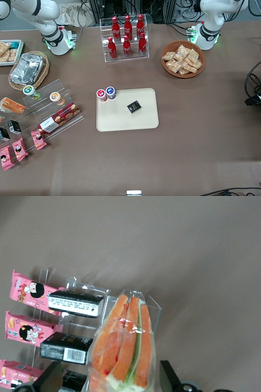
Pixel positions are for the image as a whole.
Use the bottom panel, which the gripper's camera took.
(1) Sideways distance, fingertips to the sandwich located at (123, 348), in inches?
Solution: Right by 0.4 in.
